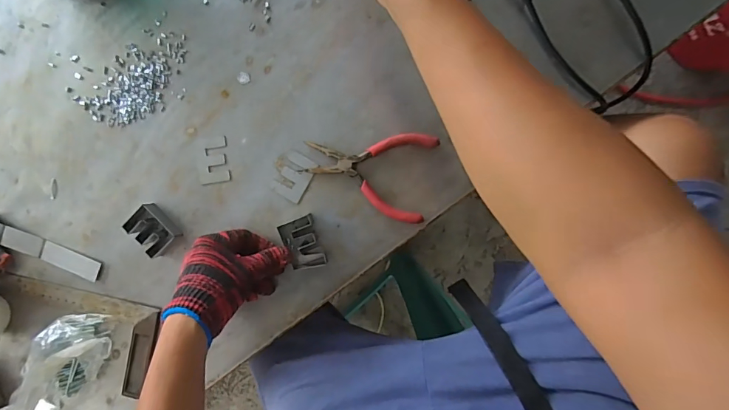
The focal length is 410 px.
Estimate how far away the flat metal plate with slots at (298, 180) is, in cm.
48.2
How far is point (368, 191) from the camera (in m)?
0.459
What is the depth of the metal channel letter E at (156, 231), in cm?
48.3
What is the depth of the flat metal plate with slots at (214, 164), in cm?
48.9
